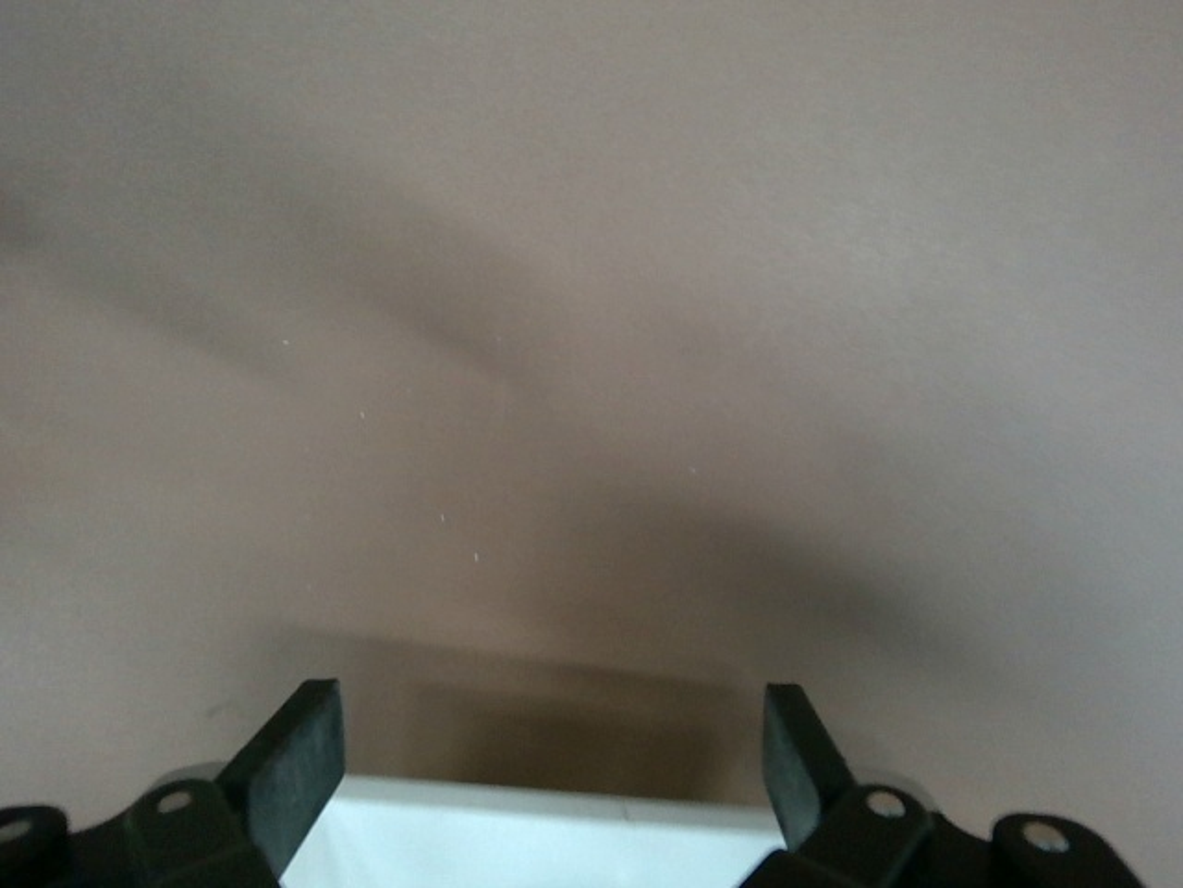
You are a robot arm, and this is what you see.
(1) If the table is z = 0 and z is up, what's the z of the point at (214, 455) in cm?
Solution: Its height is 0.0 centimeters.
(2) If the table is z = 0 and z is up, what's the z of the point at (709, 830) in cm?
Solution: Its height is 7.5 centimeters.
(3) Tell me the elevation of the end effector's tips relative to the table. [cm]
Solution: I'd estimate 16.3 centimeters.
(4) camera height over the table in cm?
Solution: The camera is at 28.5 centimeters.
